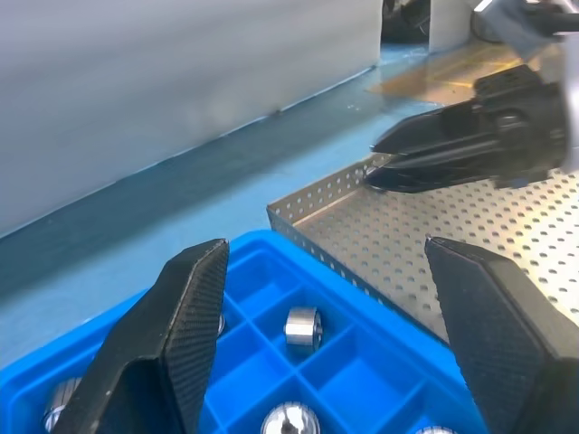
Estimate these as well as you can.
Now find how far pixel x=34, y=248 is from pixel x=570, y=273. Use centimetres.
The Euclidean distance from pixel x=570, y=273 to pixel x=34, y=248 measures 60.7 centimetres.

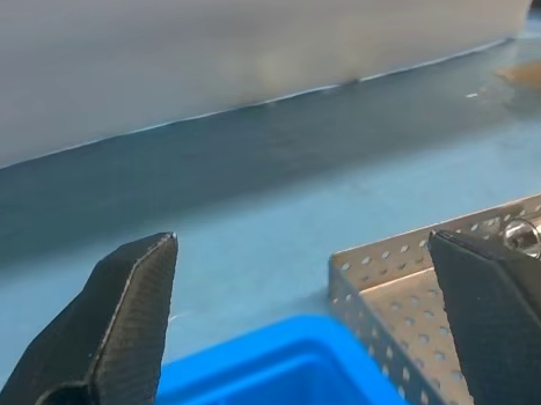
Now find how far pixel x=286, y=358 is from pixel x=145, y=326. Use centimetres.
The Euclidean distance from pixel x=145, y=326 to pixel x=286, y=358 measures 13.9 centimetres.

